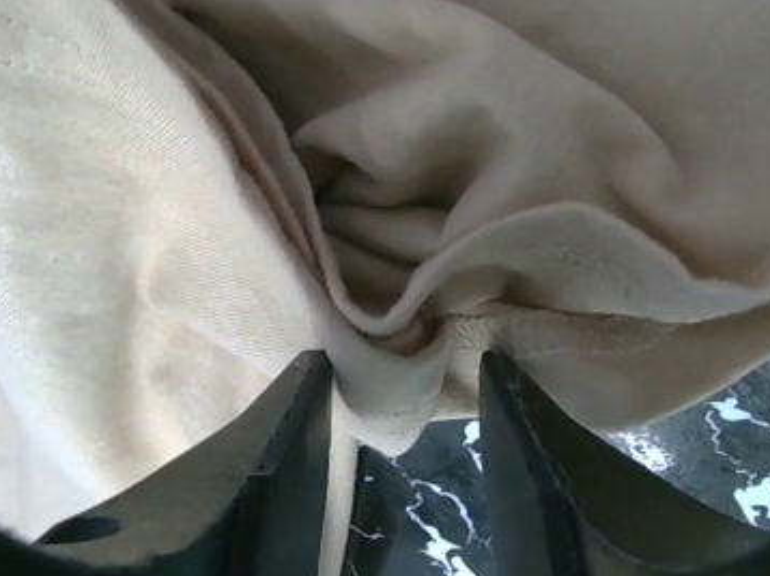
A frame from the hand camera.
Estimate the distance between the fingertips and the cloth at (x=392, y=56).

Around 5.5 cm, I'd say.

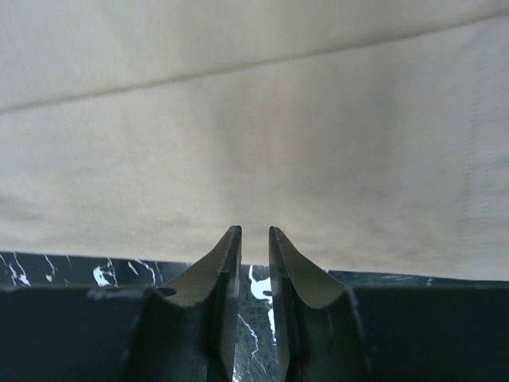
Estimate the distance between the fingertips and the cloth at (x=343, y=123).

Around 7.0 cm, I'd say.

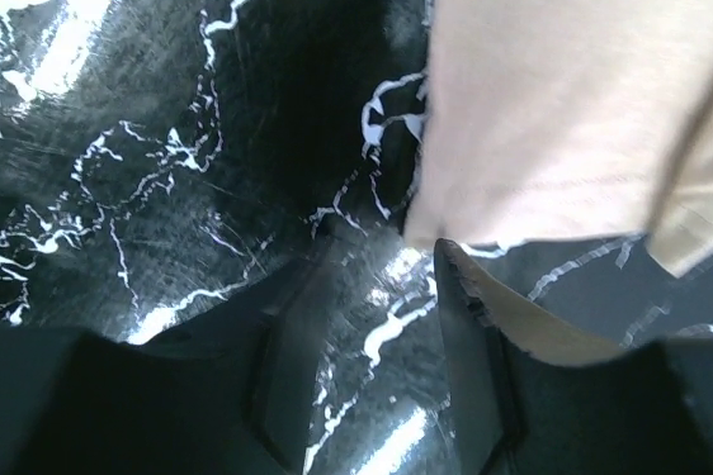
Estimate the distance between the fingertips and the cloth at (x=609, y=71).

Around 8.5 cm, I'd say.

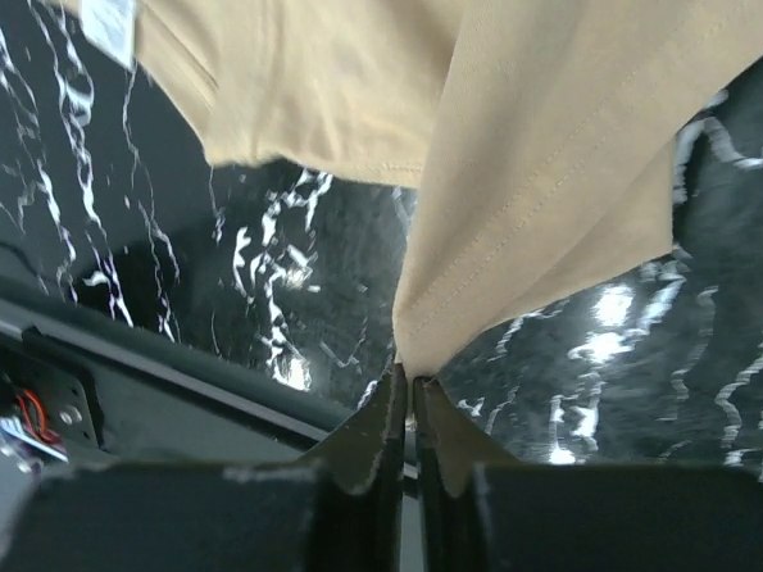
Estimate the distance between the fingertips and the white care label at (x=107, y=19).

Around 22.1 cm, I'd say.

